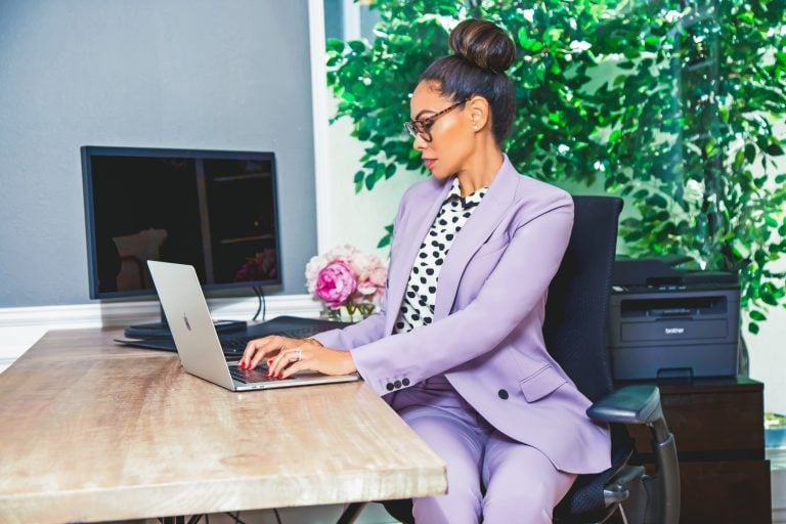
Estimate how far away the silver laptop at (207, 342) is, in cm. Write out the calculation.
Edge pixels: (148, 259), (335, 383)
True size ~ 40.0 cm
Size in the image = sqrt((335 - 148)**2 + (383 - 259)**2) = 224 px
Focal length ~ 930 px
Depth = focal length * true size / size in the image = 930 * 40.0 / 224 = 166.1 cm
